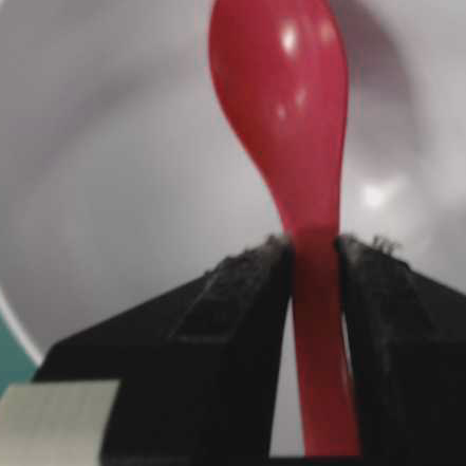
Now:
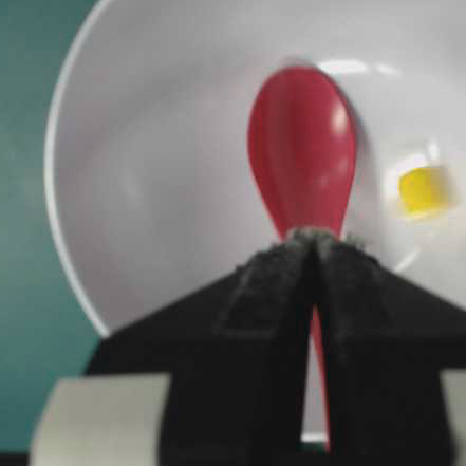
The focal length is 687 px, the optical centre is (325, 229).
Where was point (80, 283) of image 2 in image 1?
[10, 309]
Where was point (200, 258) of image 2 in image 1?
[157, 261]
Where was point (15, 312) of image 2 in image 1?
out of view
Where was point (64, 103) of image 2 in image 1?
out of view
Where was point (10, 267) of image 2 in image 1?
out of view
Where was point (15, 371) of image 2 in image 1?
out of view
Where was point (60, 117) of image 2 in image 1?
out of view
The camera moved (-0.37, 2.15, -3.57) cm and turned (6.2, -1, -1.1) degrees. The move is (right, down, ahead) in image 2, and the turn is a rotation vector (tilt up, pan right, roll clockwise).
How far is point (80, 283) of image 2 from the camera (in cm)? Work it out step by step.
In image 1: (10, 309)
Lens distortion: small
Without the rotation = (10, 309) rotated by (-6.2, 1, 1.1) degrees = (17, 379)
Disparity in y = 379 - 283 = 96 px
Pixels from centre = 379 - 229 = 150 px
Depth = (focal length * move down - pixels from centre * move ahead) / disparity = (687 * 2.15 - 150 * (-3.57)) / 96 = (1477.05 - (-535.5)) / 96 = 2012.55 / 96 = 21.0 cm
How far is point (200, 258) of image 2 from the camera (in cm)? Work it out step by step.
In image 1: (157, 261)
Lens distortion: small
Without the rotation = (157, 261) rotated by (-6.2, 1, 1.1) degrees = (167, 333)
Disparity in y = 333 - 258 = 75 px
Pixels from centre = 333 - 229 = 104 px
Depth = (focal length * move down - pixels from centre * move ahead) / disparity = (687 * 2.15 - 104 * (-3.57)) / 75 = (1477.05 - (-371.28)) / 75 = 1848.33 / 75 = 24.6 cm
